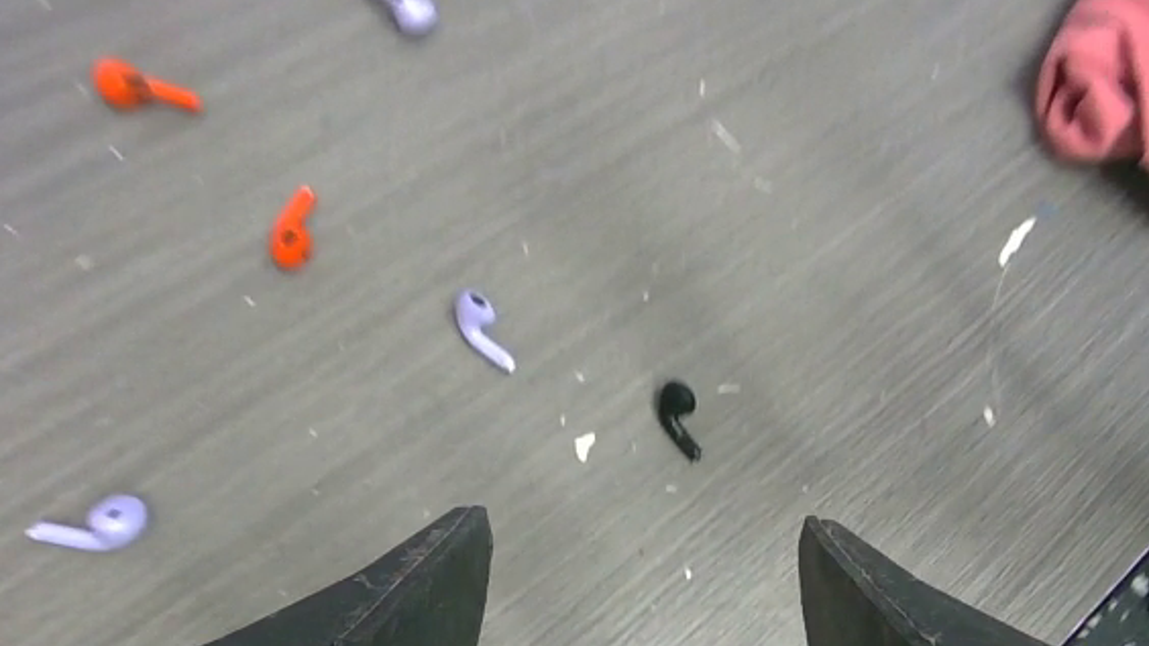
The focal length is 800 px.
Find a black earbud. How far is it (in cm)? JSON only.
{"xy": [677, 402], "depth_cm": 31.2}
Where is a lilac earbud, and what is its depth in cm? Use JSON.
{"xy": [473, 310], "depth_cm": 29.1}
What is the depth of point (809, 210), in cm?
35.3
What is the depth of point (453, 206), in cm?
31.1
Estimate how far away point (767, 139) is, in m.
0.35
